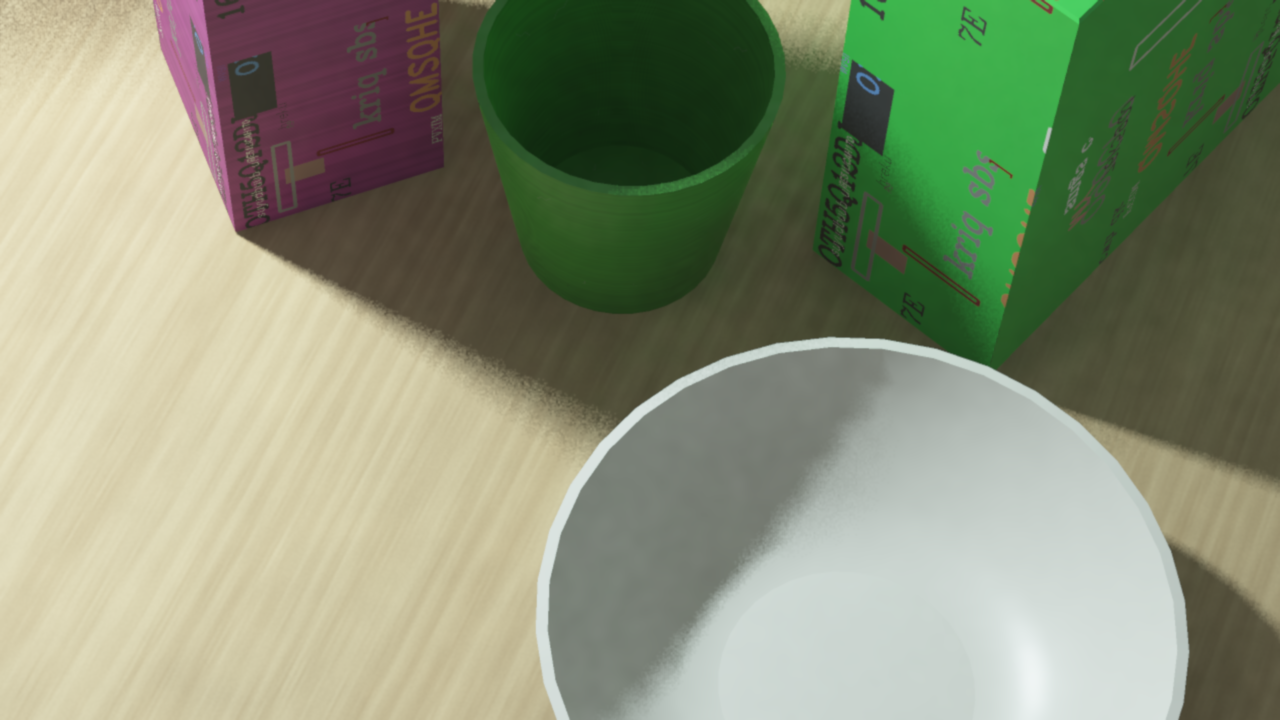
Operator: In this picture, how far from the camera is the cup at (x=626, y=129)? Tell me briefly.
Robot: The camera is separated from the cup at (x=626, y=129) by 90.1 centimetres.
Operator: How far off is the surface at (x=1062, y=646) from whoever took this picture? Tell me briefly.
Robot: Along the camera's viewing axis, the surface at (x=1062, y=646) is 81.4 centimetres out.
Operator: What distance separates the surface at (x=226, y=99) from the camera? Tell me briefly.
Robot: The camera is separated from the surface at (x=226, y=99) by 83.4 centimetres.
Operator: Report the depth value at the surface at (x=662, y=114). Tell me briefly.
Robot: The surface at (x=662, y=114) appears at a camera distance of 89.3 centimetres.
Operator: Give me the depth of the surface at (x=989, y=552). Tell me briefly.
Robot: In this image, the depth of the surface at (x=989, y=552) is roughly 83.1 centimetres.
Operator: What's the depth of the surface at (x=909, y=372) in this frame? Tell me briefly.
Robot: Seen from the camera, the surface at (x=909, y=372) lies at a depth of 82.5 centimetres.
